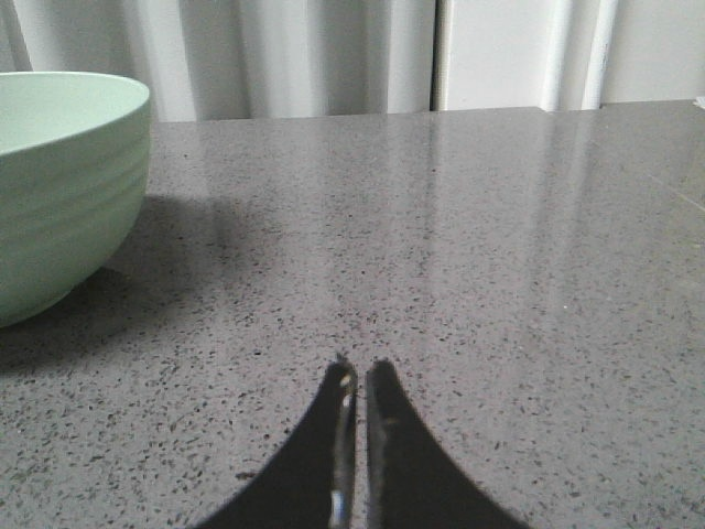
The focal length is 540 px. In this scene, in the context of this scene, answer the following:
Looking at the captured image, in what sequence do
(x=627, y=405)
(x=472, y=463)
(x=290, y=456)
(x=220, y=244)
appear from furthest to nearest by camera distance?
1. (x=220, y=244)
2. (x=627, y=405)
3. (x=472, y=463)
4. (x=290, y=456)

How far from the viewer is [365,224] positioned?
360 mm

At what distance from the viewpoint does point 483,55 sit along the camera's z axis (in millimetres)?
592

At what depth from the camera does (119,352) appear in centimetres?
24.5

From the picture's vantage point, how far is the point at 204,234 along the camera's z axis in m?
0.350

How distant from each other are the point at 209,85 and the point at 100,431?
0.479 meters

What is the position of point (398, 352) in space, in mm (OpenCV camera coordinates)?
(19, 44, 241)

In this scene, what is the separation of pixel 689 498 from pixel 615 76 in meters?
0.554

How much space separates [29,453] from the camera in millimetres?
194

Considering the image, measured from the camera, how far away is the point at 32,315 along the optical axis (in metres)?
0.264

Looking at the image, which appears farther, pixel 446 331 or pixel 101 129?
pixel 446 331

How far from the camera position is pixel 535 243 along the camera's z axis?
33.2 cm

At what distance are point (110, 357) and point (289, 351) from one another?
0.079m

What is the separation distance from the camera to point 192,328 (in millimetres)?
258

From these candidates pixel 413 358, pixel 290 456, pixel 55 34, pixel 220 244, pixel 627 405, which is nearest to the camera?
pixel 290 456

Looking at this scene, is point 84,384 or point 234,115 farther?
point 234,115

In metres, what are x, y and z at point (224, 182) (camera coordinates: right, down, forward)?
(-0.107, -0.057, 0.434)

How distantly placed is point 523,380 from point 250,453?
11.3cm

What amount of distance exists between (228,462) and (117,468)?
0.038 meters

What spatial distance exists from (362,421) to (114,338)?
0.195 meters

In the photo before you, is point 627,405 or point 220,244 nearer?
point 627,405

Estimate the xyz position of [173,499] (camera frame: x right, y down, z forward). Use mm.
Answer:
(-60, 80, 177)

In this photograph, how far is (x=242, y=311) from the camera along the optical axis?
271 mm
